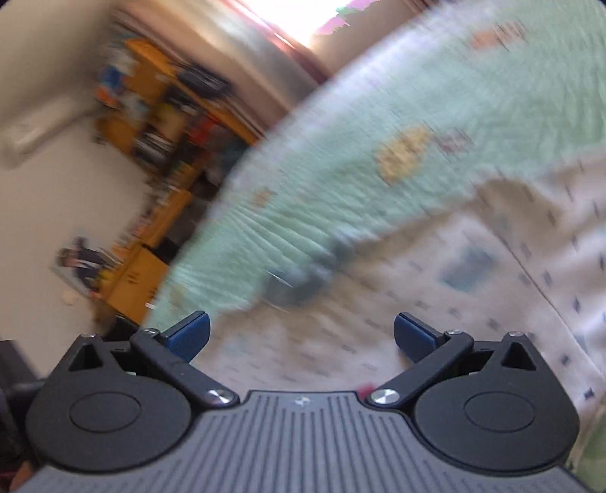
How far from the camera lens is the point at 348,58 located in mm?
1740

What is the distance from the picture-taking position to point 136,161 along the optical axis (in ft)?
7.380

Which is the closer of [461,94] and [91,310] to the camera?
[461,94]

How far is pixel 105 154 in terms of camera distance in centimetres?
202.1

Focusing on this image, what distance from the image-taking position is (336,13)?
158.7 centimetres

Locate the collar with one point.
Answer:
(303, 280)

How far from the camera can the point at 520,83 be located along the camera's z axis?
0.649ft

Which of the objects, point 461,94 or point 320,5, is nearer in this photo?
point 461,94

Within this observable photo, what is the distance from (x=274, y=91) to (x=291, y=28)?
22.32 inches

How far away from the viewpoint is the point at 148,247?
1.521m

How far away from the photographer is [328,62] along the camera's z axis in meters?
1.783

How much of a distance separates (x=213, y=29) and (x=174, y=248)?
1.729 m

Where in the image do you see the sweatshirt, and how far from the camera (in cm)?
[435,284], 15.7 cm

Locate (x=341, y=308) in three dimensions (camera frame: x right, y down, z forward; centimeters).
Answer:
(2.9, 4.7, 21.1)

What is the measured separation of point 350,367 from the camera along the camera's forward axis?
164mm

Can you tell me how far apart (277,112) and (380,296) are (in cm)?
213.3

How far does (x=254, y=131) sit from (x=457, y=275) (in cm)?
217.9

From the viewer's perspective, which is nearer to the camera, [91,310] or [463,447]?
[463,447]

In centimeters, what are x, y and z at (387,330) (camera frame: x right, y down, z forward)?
(5.1, 5.1, 16.3)
